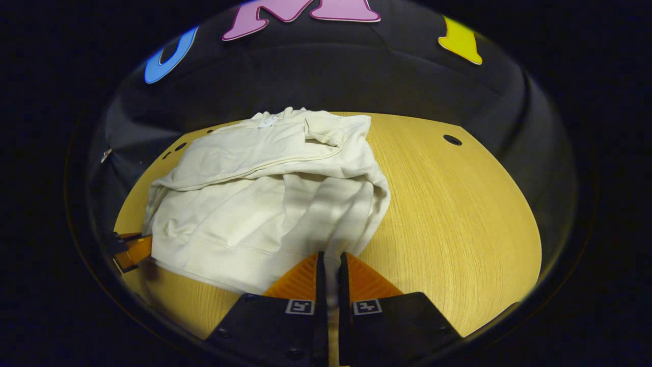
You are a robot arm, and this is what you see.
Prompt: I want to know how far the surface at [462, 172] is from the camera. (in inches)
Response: approx. 7.3 in

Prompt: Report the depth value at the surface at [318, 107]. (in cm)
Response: approx. 34.8 cm

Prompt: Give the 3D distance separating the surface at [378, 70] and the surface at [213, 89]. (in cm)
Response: approx. 41.5 cm

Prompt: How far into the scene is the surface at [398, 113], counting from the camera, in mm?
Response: approx. 345 mm

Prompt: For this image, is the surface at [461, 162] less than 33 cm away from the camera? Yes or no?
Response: yes

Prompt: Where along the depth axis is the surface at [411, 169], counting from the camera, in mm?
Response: approx. 191 mm

